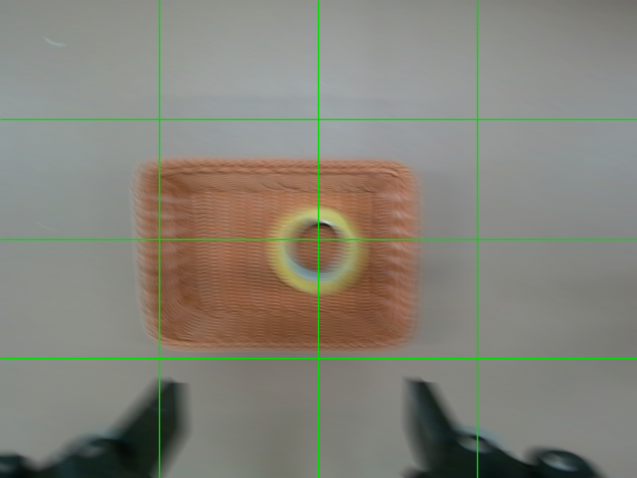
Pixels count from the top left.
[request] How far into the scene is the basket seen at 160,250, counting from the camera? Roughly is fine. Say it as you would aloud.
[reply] fifty centimetres
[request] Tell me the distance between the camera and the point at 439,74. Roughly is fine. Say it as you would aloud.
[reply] fifty-one centimetres
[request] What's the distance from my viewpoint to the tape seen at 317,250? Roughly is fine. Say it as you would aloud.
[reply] fifty-four centimetres
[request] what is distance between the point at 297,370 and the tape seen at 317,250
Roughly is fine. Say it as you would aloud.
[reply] eighteen centimetres
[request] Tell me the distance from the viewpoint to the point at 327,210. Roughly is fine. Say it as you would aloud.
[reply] forty-eight centimetres
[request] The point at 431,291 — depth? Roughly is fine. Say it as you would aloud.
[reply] fifty-five centimetres
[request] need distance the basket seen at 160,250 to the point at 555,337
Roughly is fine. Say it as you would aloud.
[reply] fifty-seven centimetres
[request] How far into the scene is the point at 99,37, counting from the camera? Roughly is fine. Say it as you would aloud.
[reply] fifty centimetres
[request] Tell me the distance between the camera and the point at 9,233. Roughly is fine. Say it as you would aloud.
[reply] fifty-three centimetres
